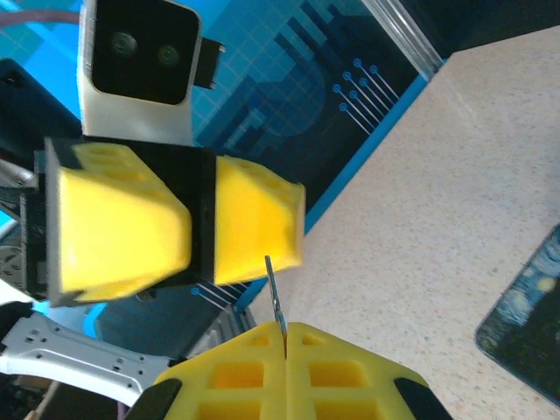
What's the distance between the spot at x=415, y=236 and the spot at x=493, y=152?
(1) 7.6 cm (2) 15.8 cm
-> (2) 15.8 cm
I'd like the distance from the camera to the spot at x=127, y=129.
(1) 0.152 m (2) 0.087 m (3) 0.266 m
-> (1) 0.152 m
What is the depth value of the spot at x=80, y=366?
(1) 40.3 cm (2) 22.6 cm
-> (1) 40.3 cm
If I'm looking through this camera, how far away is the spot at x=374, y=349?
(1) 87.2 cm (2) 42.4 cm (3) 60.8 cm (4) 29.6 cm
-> (2) 42.4 cm
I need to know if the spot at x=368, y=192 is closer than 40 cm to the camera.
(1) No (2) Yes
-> (1) No
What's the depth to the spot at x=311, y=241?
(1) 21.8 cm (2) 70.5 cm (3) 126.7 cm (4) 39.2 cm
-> (2) 70.5 cm
